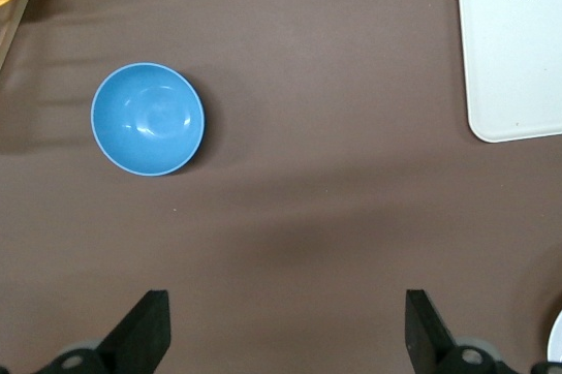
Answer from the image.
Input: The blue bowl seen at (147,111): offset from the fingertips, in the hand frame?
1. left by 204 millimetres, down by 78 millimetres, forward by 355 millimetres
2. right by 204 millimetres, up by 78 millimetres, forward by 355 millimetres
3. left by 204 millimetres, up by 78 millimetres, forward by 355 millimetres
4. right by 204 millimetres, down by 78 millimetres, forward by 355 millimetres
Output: 3
